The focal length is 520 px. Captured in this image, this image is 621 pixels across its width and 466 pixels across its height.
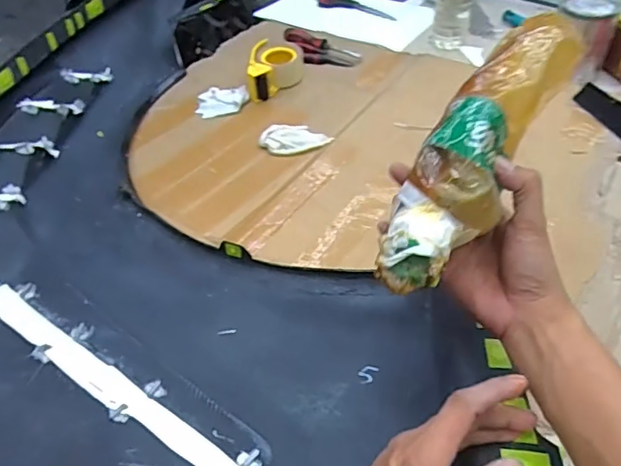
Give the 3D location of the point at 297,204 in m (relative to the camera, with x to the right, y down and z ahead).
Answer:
(-0.020, -0.044, 0.808)

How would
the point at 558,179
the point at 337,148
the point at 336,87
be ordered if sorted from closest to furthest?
the point at 558,179 < the point at 337,148 < the point at 336,87

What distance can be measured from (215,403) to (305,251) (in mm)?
283

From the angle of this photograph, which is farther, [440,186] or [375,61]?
[375,61]

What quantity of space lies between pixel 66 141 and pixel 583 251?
800 millimetres

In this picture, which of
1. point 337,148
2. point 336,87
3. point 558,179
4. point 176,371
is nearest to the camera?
point 176,371

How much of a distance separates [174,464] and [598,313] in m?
0.51

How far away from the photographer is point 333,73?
1.06 meters

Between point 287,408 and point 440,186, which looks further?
point 287,408

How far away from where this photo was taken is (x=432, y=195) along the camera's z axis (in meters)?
0.34

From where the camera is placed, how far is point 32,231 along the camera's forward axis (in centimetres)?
68.1

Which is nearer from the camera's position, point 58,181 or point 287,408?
point 287,408

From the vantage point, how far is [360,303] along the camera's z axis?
1.932 ft

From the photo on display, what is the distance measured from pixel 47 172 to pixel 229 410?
512 mm

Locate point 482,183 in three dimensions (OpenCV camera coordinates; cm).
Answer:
(11.4, -3.3, 34.5)

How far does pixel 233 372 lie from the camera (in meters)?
0.52

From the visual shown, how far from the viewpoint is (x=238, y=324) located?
575mm

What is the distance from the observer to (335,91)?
1.02m

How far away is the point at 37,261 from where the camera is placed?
2.143ft

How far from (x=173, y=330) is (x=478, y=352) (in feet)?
1.05

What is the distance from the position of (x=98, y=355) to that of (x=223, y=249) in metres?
0.19

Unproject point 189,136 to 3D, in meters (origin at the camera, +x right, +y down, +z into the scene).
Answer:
(-0.213, -0.170, 0.916)

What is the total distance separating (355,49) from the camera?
1.12 m
